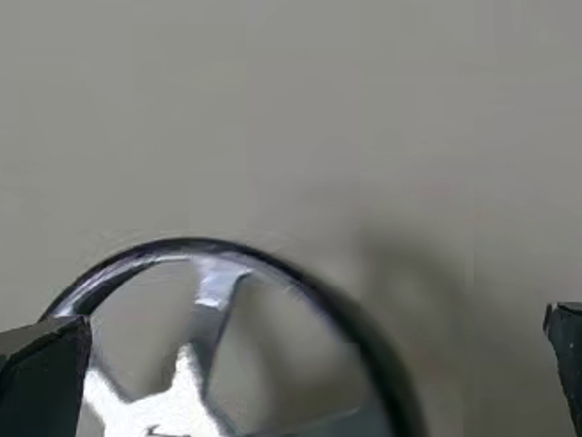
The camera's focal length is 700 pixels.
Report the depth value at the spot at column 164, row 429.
around 117 millimetres

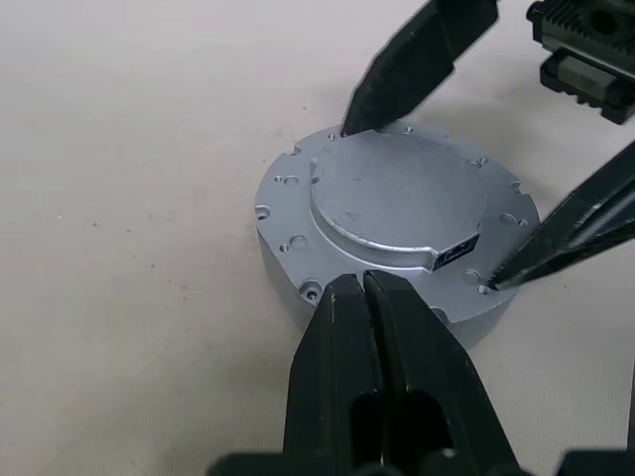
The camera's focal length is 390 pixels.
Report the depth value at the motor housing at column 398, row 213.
around 123 millimetres

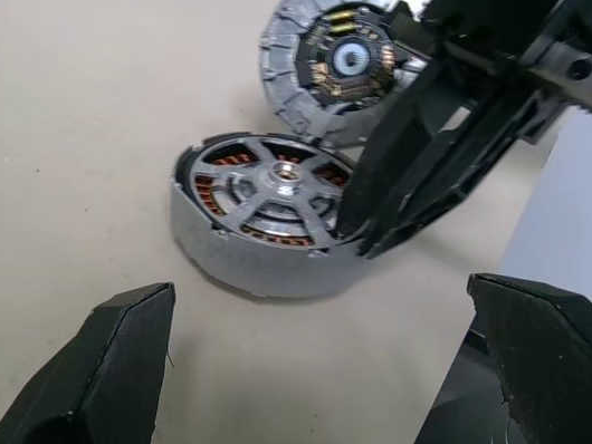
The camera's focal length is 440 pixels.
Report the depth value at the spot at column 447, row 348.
around 170 millimetres

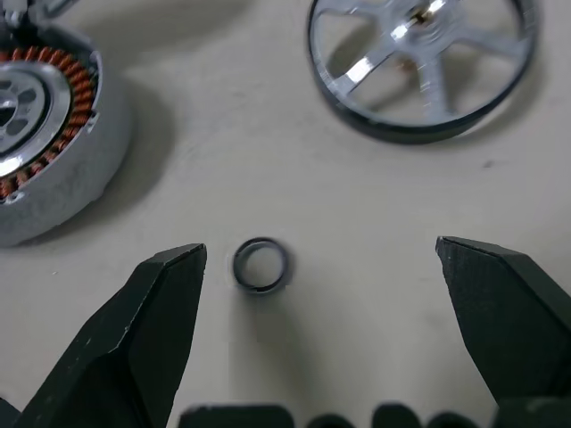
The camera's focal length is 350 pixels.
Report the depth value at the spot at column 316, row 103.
around 147 millimetres

